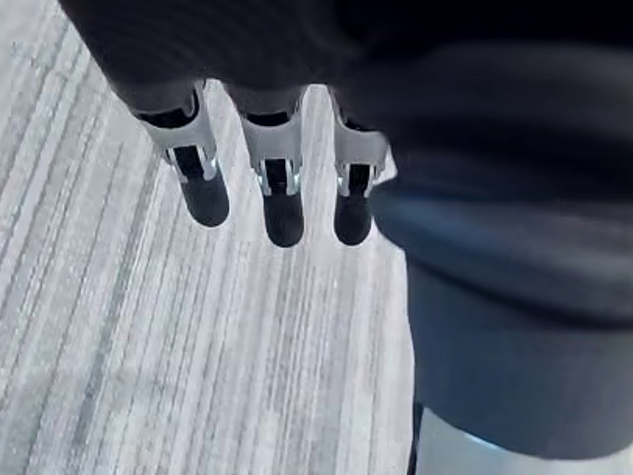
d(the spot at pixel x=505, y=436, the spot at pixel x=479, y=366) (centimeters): 1
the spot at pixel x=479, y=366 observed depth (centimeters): 6
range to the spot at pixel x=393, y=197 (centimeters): 7
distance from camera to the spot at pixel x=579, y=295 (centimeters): 6
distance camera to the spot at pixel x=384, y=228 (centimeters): 8
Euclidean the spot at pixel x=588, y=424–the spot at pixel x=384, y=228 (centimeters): 4
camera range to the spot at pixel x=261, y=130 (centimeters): 14
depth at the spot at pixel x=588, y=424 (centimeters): 6
